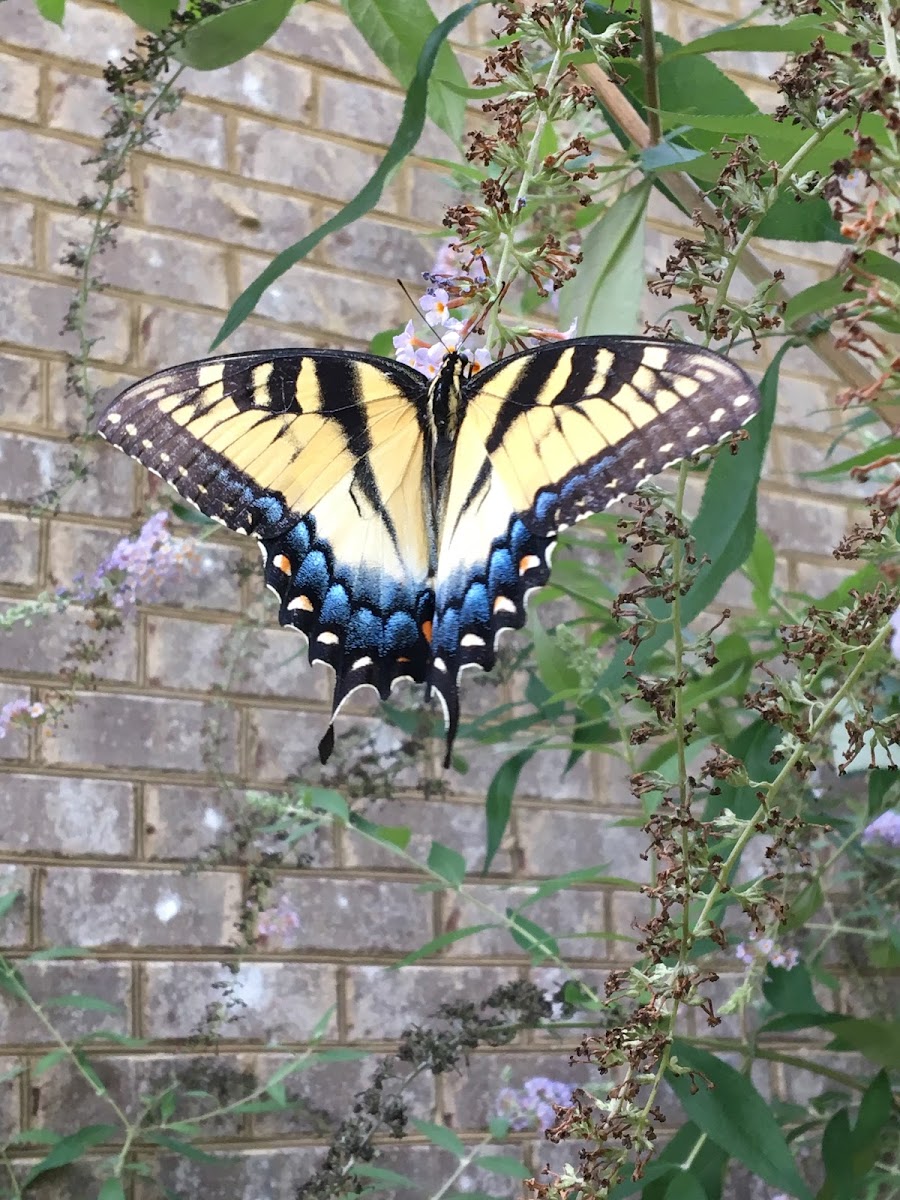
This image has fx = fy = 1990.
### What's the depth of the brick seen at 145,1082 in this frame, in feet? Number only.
5.8

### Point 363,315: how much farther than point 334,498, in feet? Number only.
2.8

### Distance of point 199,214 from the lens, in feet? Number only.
6.7

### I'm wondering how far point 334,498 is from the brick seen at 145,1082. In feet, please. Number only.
2.4

